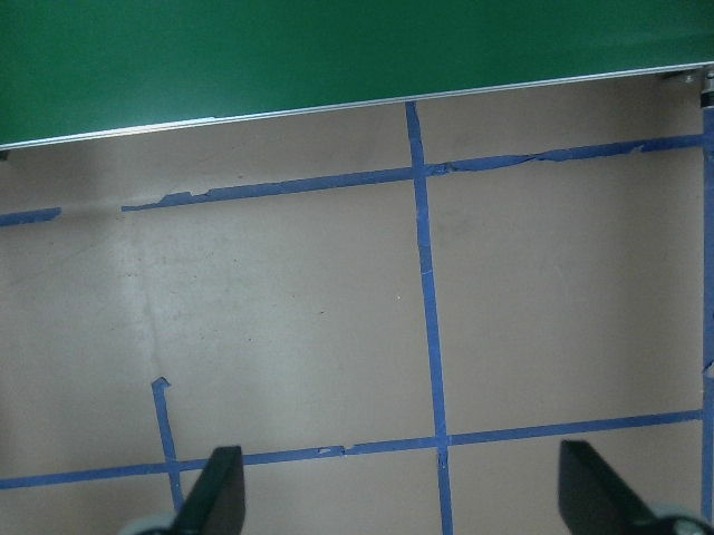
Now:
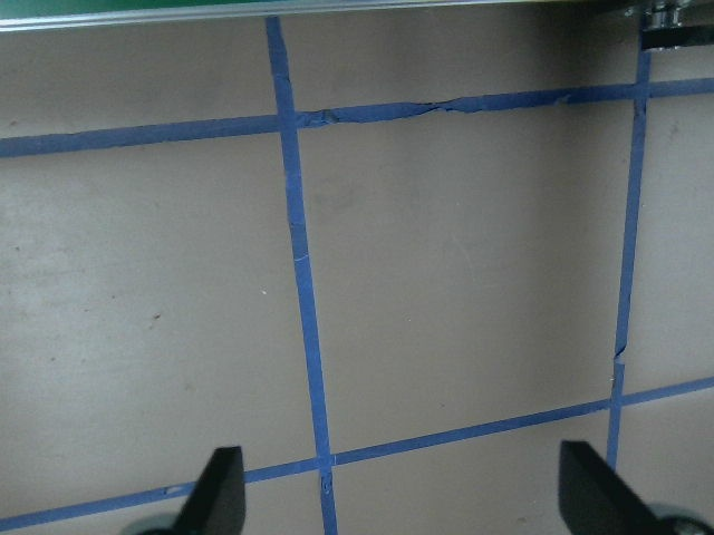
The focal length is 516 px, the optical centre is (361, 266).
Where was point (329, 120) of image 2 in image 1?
[449, 170]
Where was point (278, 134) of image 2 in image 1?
[412, 180]
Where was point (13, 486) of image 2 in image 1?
[214, 434]
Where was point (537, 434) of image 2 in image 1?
[630, 437]
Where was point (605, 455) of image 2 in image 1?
[699, 462]
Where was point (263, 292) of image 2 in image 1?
[398, 297]
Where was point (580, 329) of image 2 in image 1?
[667, 342]
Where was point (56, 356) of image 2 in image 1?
[252, 337]
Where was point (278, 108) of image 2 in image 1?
[412, 162]
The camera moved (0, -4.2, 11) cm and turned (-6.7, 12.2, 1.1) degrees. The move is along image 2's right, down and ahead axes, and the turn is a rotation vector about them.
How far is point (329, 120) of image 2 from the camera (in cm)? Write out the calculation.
Match in image 1: (449, 170)
Lens distortion: small
Corrected for the turn = (449, 170) rotated by (6.7, -12.2, -1.1) degrees = (337, 107)
Parallax in y = 107 - 120 = -13 px
Pixels from centre = 107 - 266 = -159 px
Depth = (focal length × move down - pixels from centre × move ahead) / parallax = (516 × (-4.2) - (-159) × 11) / (-13) = (-2167.2 - (-1749)) / (-13) = -418.2 / (-13) = 32.2 cm
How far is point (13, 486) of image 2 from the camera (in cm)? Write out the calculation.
Match in image 1: (214, 434)
Lens distortion: small
Corrected for the turn = (214, 434) rotated by (6.7, -12.2, -1.1) degrees = (96, 385)
Parallax in y = 385 - 486 = -101 px
Pixels from centre = 385 - 266 = 119 px
Depth = (focal length × move down - pixels from centre × move ahead) / parallax = (516 × (-4.2) - 119 × 11) / (-101) = (-2167.2 - 1309) / (-101) = -3476.2 / (-101) = 34.4 cm
